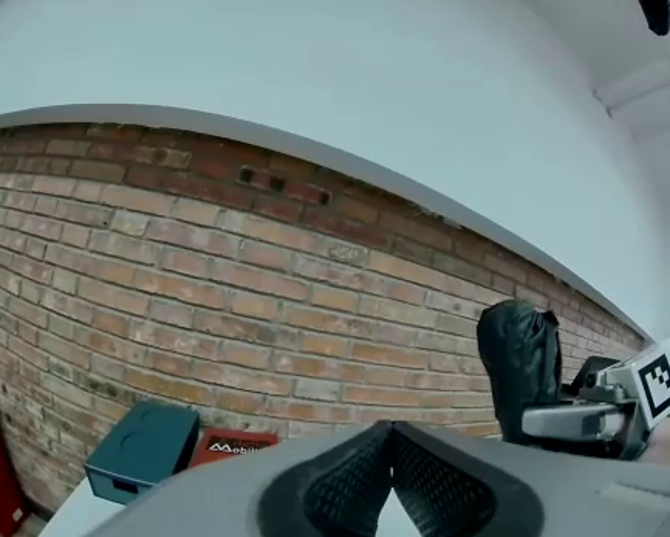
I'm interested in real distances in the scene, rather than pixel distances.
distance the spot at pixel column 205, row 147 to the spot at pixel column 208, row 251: 10 inches
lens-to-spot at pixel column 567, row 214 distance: 23 inches
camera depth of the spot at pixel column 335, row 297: 23 inches
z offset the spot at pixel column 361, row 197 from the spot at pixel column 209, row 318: 3 inches
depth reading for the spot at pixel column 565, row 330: 28 inches
